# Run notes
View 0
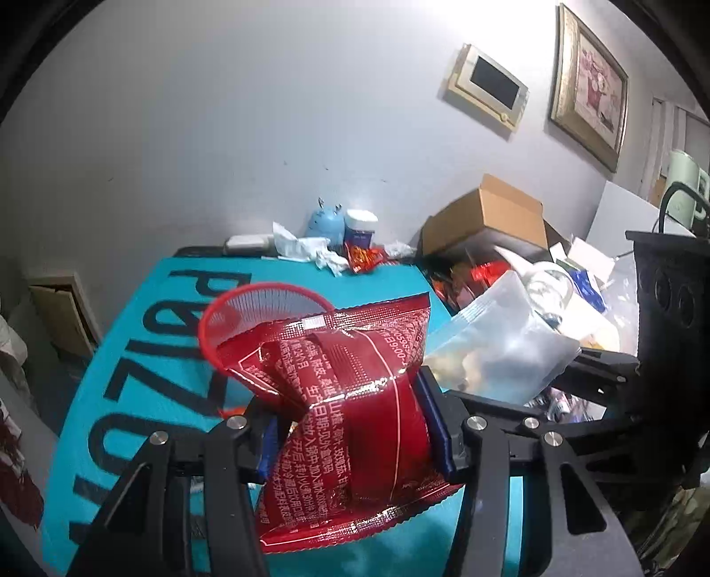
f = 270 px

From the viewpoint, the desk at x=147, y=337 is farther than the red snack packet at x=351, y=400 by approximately 237 millimetres.
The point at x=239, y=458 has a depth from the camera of 62 millimetres.
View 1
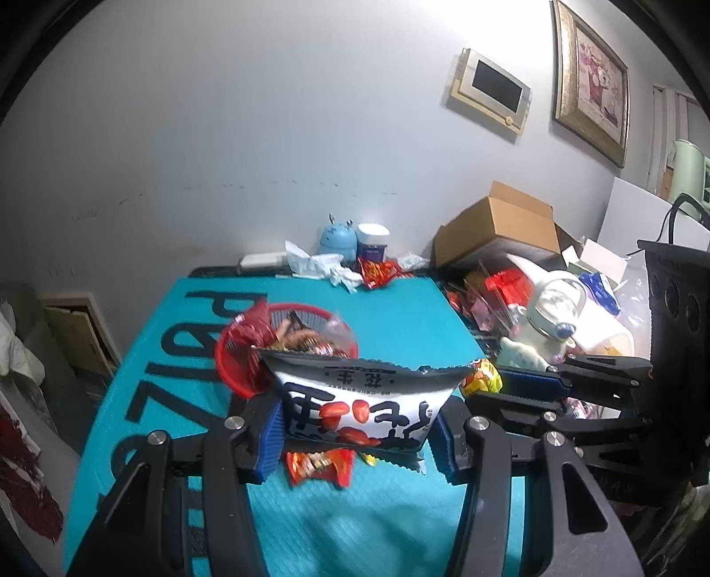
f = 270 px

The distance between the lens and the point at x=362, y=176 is 572 millimetres.
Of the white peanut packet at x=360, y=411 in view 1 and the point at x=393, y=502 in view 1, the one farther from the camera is the point at x=393, y=502 in view 1.
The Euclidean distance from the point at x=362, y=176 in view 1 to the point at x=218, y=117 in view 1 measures 358 millimetres.
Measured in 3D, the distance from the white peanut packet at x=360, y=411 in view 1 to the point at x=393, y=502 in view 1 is 227 millimetres.
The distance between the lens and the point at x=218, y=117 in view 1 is 435 millimetres.
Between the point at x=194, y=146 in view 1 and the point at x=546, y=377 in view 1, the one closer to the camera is the point at x=546, y=377 in view 1.
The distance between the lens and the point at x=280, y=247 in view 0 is 554 millimetres.
